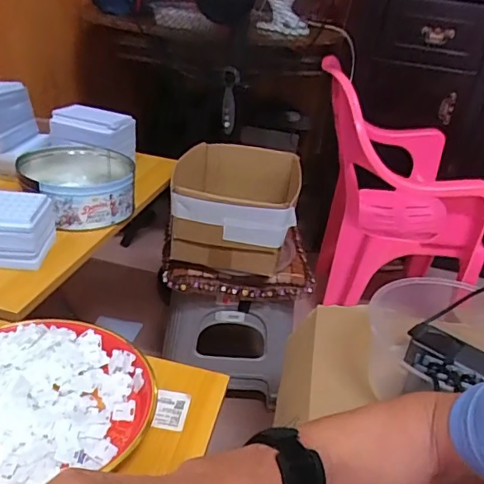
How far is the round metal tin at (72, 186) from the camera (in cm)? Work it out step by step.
Edge pixels: (18, 179), (134, 179)
Actual span ≈ 19.5 cm
Span in pixels = 134 - 18 = 116 px
Focal length ≈ 500 px
Distance from the camera = focal length · actual span / span in pixels = 500 · 19.5 / 116 = 84.1 cm
